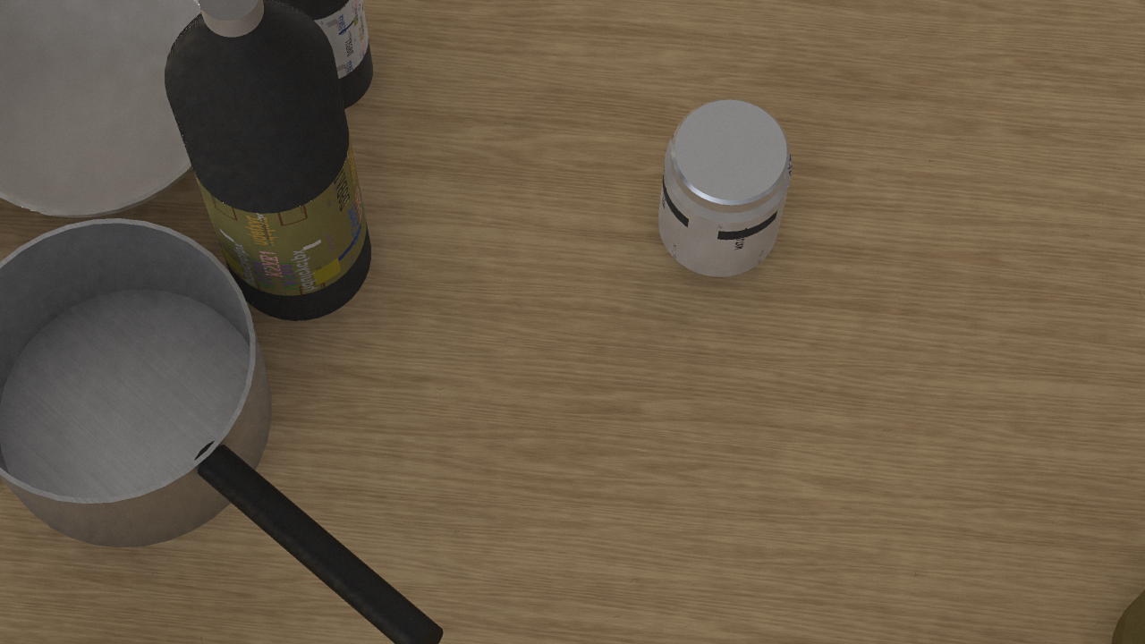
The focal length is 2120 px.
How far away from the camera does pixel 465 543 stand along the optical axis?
1.24 meters

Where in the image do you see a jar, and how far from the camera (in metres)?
(724,187), 1.212 metres

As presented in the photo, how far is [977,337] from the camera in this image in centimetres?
129.2

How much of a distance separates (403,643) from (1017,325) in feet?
1.45

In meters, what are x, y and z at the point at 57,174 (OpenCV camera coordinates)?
(-0.320, -0.092, 1.321)

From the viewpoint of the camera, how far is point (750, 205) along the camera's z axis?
121.4cm

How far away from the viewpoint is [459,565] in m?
1.24

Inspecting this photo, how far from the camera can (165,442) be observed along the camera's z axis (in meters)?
1.26

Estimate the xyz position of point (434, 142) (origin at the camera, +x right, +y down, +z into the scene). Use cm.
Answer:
(-8.7, -11.3, 133.8)

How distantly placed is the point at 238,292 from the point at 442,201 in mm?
176

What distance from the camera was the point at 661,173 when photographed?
133.1cm

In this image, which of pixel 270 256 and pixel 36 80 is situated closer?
pixel 270 256

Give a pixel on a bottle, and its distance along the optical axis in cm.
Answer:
(272, 154), 108.6 cm

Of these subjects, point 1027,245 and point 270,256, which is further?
point 1027,245

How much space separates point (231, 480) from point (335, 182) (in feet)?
0.56

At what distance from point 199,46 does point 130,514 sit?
28.1 centimetres

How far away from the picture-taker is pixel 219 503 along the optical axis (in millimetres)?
1233

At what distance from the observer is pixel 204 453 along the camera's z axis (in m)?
1.16
